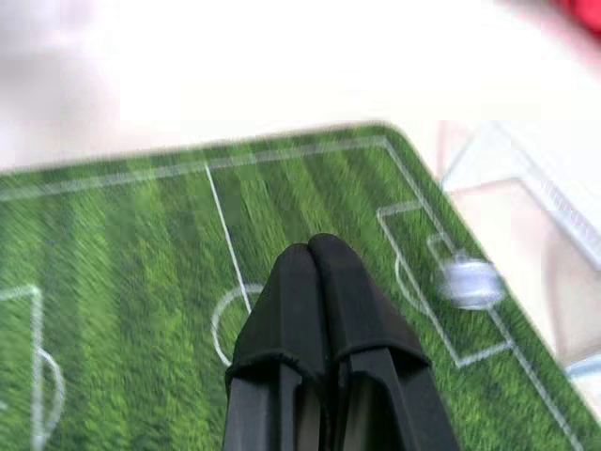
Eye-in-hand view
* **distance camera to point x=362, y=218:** 186 millimeters
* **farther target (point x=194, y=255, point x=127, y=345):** Point x=194, y=255
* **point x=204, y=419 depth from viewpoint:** 126 millimeters
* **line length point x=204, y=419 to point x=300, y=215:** 97 millimeters
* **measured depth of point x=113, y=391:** 127 millimeters
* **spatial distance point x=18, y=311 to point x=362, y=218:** 150 millimeters
